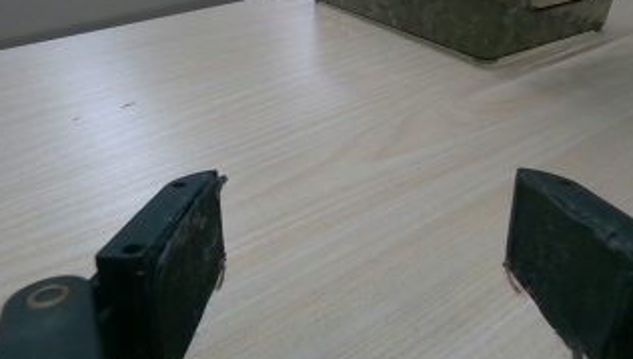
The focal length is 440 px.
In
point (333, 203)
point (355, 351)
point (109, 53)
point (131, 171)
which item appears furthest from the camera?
point (109, 53)

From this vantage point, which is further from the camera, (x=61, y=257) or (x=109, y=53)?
(x=109, y=53)

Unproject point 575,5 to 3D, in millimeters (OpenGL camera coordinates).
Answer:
(206, 138, -331)

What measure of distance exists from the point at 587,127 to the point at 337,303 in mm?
196

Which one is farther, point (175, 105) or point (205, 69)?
point (205, 69)

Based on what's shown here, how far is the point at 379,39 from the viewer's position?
0.39 meters

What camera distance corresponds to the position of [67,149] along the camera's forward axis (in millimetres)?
253

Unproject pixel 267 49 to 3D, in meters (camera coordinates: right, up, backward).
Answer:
(-0.042, 0.112, -0.371)

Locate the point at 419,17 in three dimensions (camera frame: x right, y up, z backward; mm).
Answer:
(87, 137, -359)

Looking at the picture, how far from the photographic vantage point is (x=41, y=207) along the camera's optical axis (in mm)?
211

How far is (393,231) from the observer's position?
18.9 cm

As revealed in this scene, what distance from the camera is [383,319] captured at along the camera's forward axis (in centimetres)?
15.4

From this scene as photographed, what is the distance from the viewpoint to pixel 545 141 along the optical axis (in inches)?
9.53

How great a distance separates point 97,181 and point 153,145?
1.49 inches

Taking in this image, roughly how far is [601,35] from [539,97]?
0.16m

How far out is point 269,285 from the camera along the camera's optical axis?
16.8 centimetres

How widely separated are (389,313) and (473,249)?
49mm

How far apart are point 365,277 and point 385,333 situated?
2.6cm

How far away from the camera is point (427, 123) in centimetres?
26.3

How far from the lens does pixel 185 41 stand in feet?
1.30

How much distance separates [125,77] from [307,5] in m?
0.23

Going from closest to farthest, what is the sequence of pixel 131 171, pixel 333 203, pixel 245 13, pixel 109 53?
pixel 333 203, pixel 131 171, pixel 109 53, pixel 245 13

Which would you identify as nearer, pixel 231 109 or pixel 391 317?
pixel 391 317
